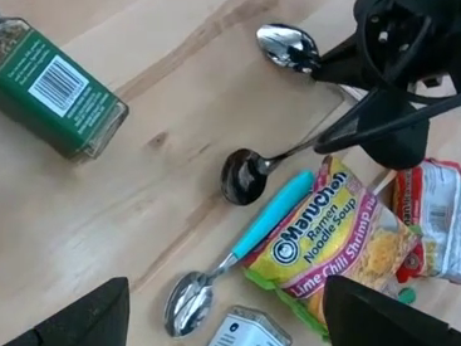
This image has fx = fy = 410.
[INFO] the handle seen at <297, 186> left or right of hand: right
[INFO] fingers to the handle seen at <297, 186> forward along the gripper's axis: 254 mm
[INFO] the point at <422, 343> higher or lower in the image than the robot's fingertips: lower
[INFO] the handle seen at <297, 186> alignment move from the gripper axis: right by 83 mm, down by 39 mm
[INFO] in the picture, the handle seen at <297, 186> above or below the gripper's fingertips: above
